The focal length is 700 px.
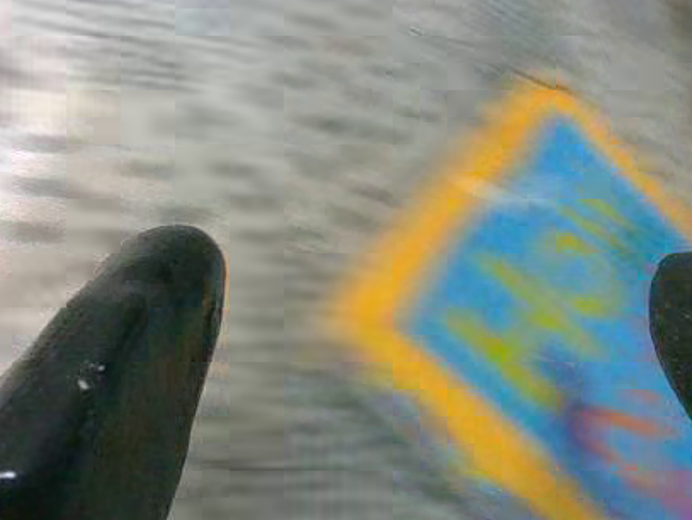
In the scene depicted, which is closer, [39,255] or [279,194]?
[39,255]

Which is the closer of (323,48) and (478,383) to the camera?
(478,383)

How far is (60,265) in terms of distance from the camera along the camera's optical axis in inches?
5.82

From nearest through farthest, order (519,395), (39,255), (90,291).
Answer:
1. (90,291)
2. (39,255)
3. (519,395)

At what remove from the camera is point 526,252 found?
0.199 m

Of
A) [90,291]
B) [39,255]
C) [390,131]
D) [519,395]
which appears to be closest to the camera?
[90,291]

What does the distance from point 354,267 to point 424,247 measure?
22 mm

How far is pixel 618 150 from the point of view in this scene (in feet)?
0.812

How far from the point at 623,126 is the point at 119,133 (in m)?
0.186

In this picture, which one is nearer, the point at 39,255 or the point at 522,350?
the point at 39,255

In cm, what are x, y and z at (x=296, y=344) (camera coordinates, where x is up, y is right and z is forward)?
(-1.9, -1.1, 16.0)

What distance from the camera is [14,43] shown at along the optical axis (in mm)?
167

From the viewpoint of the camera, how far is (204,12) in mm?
196

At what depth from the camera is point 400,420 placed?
6.32 inches

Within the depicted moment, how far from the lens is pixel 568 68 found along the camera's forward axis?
0.859ft

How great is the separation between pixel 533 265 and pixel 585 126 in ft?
0.258

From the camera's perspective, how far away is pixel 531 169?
0.220 metres

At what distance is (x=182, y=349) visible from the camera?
8.6 centimetres

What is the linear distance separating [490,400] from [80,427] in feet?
0.404

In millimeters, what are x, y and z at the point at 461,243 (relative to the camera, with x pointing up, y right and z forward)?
(5, 32, 193)

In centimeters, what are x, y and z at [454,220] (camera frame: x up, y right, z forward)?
(1.1, 3.1, 19.6)

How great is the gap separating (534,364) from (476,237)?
39mm

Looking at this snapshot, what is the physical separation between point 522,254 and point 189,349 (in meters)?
0.130
